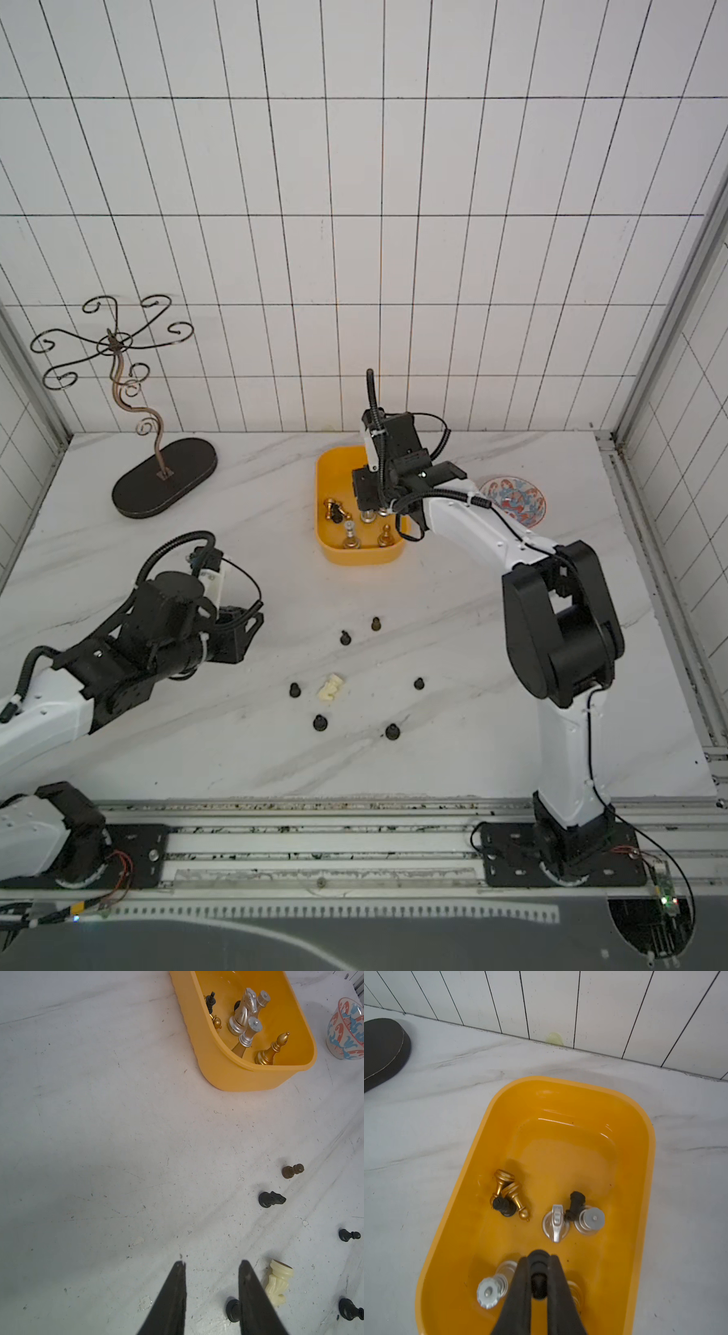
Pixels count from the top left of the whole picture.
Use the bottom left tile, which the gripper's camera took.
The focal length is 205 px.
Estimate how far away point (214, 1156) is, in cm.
23.9
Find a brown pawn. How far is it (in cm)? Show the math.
Location: (292, 1171)
Endpoints: (282, 1174), (303, 1166)
Span in the image = sqrt((303 - 282)**2 + (1174 - 1166)**2) = 22 px
Physical span ~ 2.8 cm
Distance from the camera = focal length * physical span / span in the image = 205 * 2.8 / 22 = 26.1 cm
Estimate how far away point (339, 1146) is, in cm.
33.8
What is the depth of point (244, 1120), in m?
0.272
